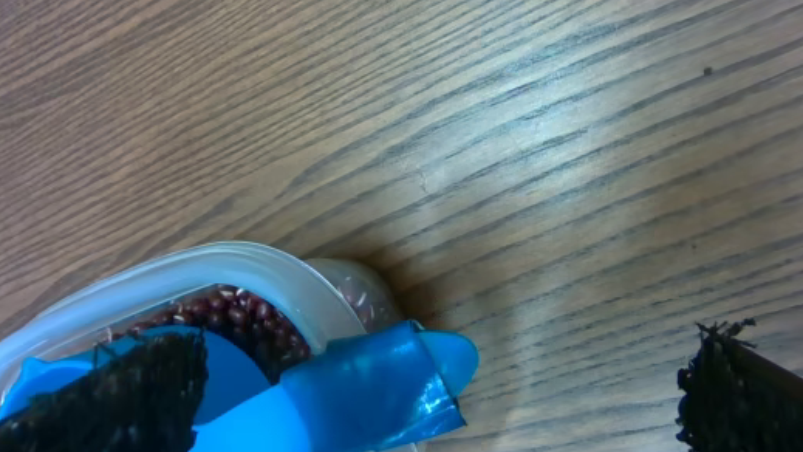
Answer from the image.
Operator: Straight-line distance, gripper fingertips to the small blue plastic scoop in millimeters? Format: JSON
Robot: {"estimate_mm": 31}
